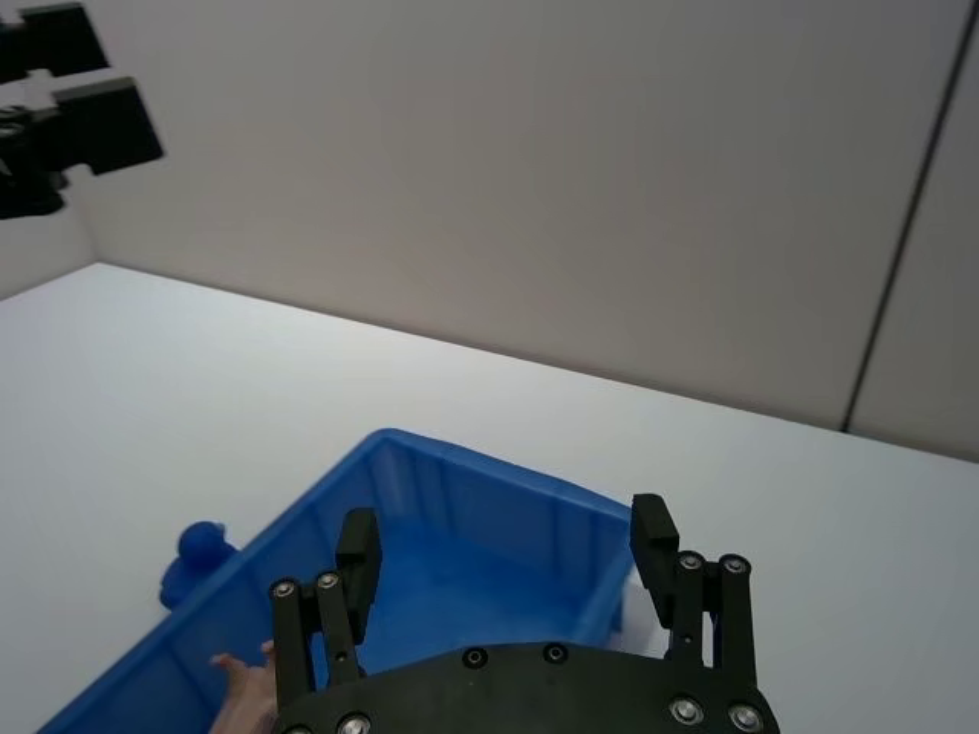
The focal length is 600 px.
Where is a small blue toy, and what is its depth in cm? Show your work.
Position in the image: (202, 546)
Endpoints: (161, 586), (224, 528)
Span in the image = sqrt((224 - 161)**2 + (586 - 528)**2) = 86 px
True span ~ 5.1 cm
Distance from the camera = focal length * true span / span in the image = 600 * 5.1 / 86 = 35.6 cm
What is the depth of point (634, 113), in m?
0.42
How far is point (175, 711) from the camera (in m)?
0.28
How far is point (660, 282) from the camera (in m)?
0.47
